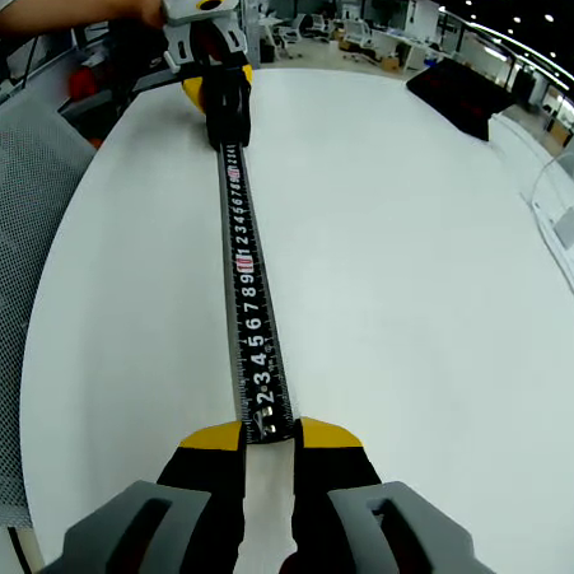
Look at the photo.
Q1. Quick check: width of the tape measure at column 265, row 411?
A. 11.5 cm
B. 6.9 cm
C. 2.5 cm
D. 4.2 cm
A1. C

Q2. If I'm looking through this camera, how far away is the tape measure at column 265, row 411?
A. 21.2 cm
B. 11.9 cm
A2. B

